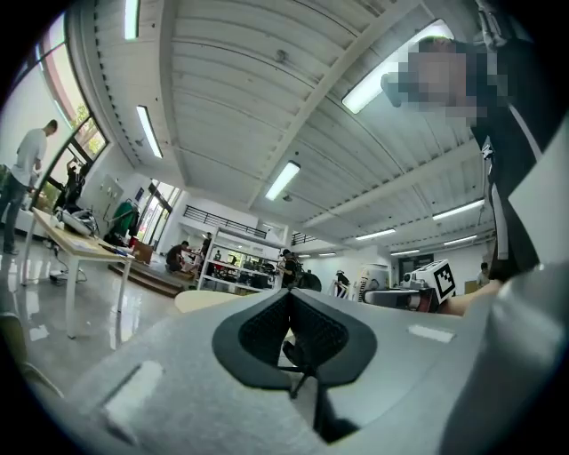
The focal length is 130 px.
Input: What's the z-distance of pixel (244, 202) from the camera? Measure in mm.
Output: approximately 3813 mm
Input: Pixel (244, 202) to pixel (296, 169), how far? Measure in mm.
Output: approximately 2426 mm
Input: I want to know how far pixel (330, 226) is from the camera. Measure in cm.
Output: approximately 416.1 cm
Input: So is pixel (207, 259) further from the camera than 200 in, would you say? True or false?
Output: false
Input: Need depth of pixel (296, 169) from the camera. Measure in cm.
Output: approximately 183.1 cm
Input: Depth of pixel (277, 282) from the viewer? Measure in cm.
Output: approximately 319.1 cm
